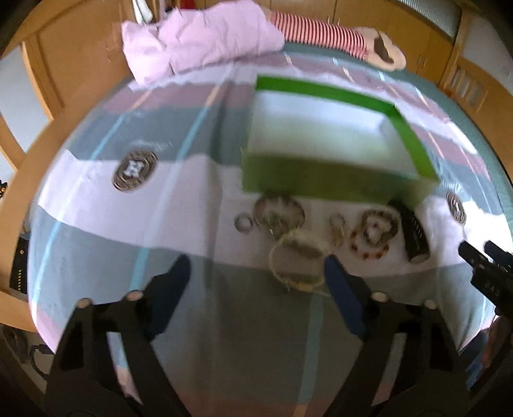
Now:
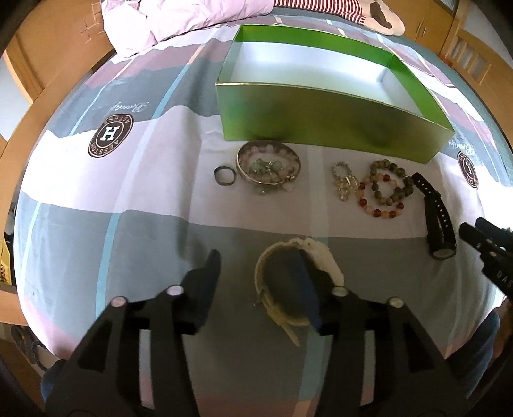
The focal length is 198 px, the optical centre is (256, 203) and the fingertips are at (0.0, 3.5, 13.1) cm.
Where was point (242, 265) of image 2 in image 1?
[256, 298]
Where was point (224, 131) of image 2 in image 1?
[243, 185]
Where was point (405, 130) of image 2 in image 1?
[394, 185]
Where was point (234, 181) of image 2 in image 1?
[251, 228]
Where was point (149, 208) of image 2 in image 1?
[177, 247]
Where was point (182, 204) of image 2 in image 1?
[208, 246]
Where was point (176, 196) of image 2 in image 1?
[202, 239]
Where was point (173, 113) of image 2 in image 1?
[197, 161]
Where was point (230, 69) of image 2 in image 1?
[249, 129]
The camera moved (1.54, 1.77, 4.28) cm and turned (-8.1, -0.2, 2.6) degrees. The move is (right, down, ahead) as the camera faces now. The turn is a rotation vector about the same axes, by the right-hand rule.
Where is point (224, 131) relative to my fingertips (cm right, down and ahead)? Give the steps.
Same point in image 1: (243, 185)
Lens distortion: too large to triangulate
Depth ≈ 18.7 cm
Right of the camera ≈ -3.1 cm
Down from the camera ≈ -7.2 cm
Offset = (right, down, depth) - fingertips = (-3.1, -7.2, 18.7) - (0.0, 3.5, 13.1) = (-3.1, -10.7, 5.6) cm
Between the fingers? no
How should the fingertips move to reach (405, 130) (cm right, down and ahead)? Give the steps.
Same point in image 1: (394, 185)
Lens distortion: too large to triangulate
Depth ≈ 15.2 cm
Right of the camera ≈ 15.7 cm
Down from the camera ≈ -7.7 cm
Offset = (right, down, depth) - fingertips = (15.7, -7.7, 15.2) - (0.0, 3.5, 13.1) = (15.7, -11.2, 2.1) cm
Between the fingers? no
